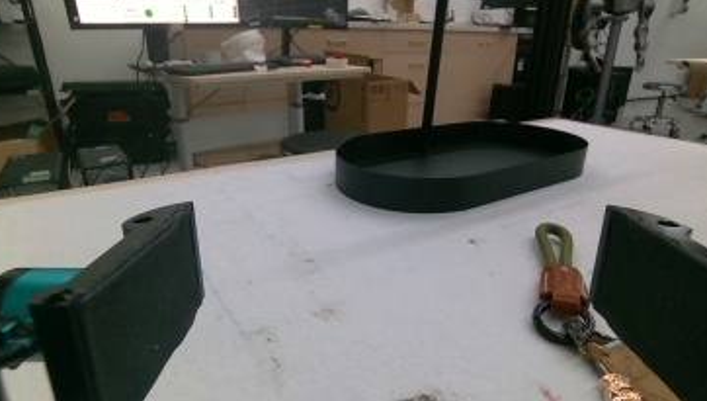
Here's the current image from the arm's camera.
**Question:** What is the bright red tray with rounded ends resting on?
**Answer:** The tray is black, not red; it's on a white surface.

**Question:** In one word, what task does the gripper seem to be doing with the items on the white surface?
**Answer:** Grasping

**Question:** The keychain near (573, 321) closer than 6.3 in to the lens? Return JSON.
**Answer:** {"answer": false}

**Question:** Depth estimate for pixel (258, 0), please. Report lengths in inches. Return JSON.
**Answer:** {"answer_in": 70.7}

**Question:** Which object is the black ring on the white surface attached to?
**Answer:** The black ring is attached to the brown piece at the end of the green cord loop.

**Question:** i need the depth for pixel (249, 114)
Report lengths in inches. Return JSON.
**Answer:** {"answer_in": 75.9}

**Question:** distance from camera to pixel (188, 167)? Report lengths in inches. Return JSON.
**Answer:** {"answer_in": 70.7}

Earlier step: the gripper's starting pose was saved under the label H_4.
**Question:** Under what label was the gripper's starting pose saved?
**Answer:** The gripper's starting pose was saved under the label H_4.

